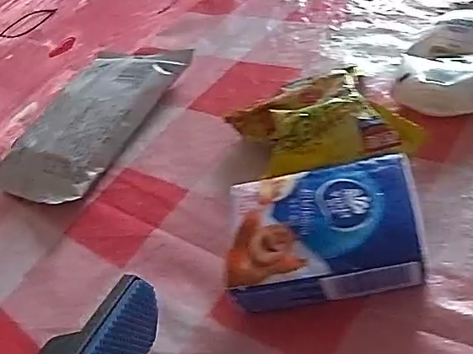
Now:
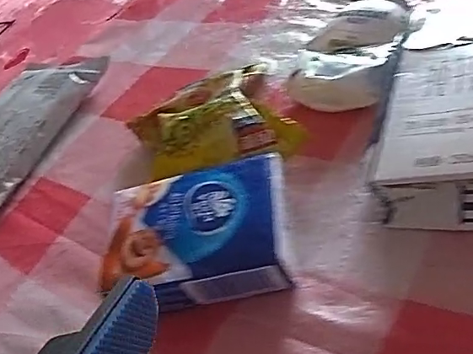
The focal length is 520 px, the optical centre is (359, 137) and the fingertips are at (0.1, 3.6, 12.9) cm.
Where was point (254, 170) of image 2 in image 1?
[386, 169]
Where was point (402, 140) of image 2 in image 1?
out of view
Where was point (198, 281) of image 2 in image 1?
[337, 276]
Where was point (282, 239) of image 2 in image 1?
[423, 237]
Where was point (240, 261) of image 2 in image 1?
[383, 258]
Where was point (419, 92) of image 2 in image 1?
out of view
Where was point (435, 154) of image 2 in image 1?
out of view
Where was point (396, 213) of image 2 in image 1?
out of view
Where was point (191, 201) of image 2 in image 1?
[324, 197]
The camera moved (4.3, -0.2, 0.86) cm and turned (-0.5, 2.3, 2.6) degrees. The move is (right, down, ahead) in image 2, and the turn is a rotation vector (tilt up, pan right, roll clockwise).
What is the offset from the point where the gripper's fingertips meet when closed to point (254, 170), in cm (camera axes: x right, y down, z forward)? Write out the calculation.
Match in image 1: (386, 169)
Lens distortion: small
Corrected for the turn = (386, 169) rotated by (0.5, -2.3, -2.6) degrees = (366, 164)
Disparity in x = 366 - 254 = 112 px
Pixels from centre = 366 - 359 = 7 px
Depth = (focal length * move right - pixels from centre * move ahead) / disparity = (520 * 4.3 - 7 * 0.86) / 112 = (2236 - 6.02) / 112 = 2229.98 / 112 = 19.9 cm
Right of the camera = (x - centre x) * depth / focal length = (254 - 359) * 19.9 / 520 = -4.0 cm
Down from the camera = (y - centre y) * depth / focal length = (170 - 137) * 19.9 / 520 = 1.3 cm
Offset = (right, down, depth) - fingertips = (-4.0, 1.3, 19.9) - (0.1, 3.6, 12.9) = (-4.1, -2.3, 7.0) cm
Between the fingers? no
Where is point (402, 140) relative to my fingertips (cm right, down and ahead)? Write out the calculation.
Match in image 1: out of view, so can't triangulate
Depth: about 18.8 cm
Right of the camera = (x - centre x) * depth / focal length = (402 - 359) * 18.8 / 520 = 1.6 cm
Down from the camera = (y - centre y) * depth / focal length = (140 - 137) * 18.8 / 520 = 0.1 cm
Offset = (right, down, depth) - fingertips = (1.6, 0.1, 18.8) - (0.1, 3.6, 12.9) = (1.5, -3.5, 5.9) cm
Between the fingers? no
